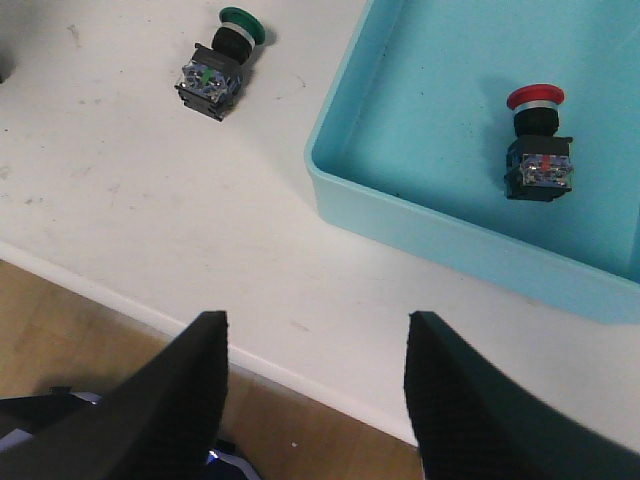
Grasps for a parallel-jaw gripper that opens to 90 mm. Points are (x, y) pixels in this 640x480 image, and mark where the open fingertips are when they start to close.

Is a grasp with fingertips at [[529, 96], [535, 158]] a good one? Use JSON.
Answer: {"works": false, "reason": "finger_hits_object"}

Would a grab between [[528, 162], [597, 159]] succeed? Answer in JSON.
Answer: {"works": false, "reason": "finger_hits_object"}

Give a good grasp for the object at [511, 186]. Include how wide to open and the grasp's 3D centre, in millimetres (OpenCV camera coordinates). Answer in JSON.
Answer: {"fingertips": [[491, 149], [574, 152]], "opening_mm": 60, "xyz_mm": [159, -56, 363]}

